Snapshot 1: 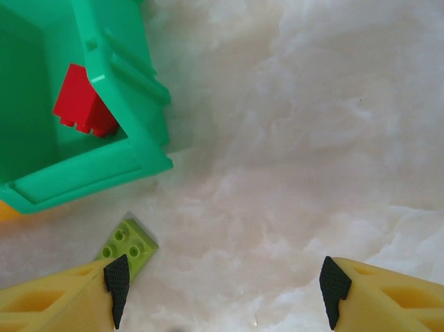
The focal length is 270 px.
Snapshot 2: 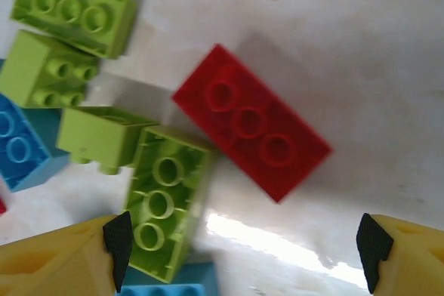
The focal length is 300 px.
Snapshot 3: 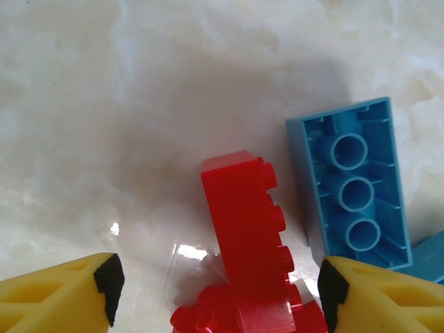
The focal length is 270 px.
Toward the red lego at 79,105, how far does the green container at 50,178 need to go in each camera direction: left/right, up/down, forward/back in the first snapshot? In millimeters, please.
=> Right 13mm / up 49mm / forward 10mm
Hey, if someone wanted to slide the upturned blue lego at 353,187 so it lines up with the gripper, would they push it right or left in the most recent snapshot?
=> Left
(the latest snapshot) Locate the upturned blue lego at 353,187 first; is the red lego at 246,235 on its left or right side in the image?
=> Left
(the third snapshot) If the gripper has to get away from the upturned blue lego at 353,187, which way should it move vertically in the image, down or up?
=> Down
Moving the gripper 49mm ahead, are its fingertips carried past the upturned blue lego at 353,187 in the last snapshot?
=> Yes
